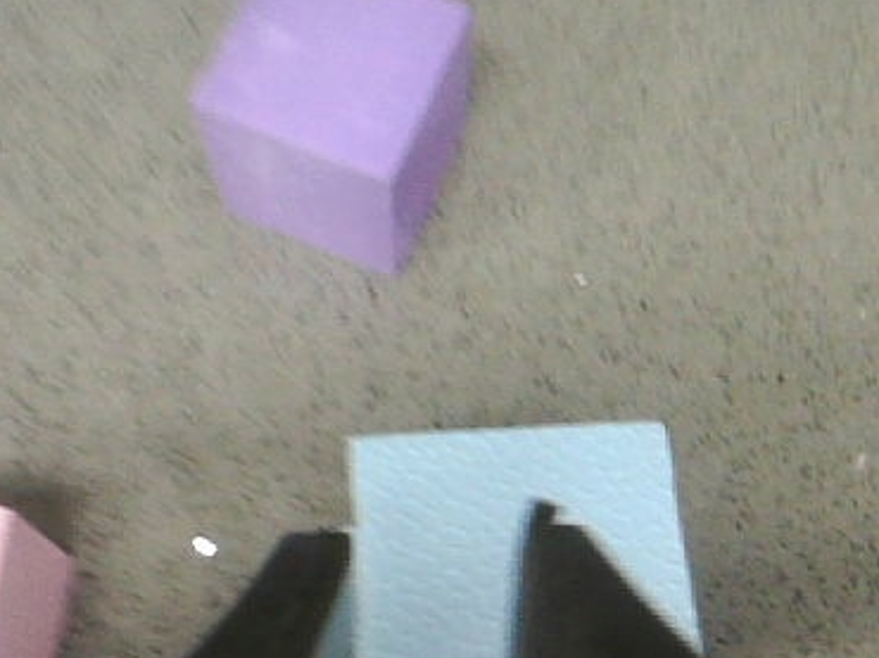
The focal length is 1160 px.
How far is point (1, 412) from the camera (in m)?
0.341
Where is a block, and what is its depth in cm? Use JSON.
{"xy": [329, 100], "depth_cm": 31.2}
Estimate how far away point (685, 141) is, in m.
0.381
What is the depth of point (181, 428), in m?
0.340
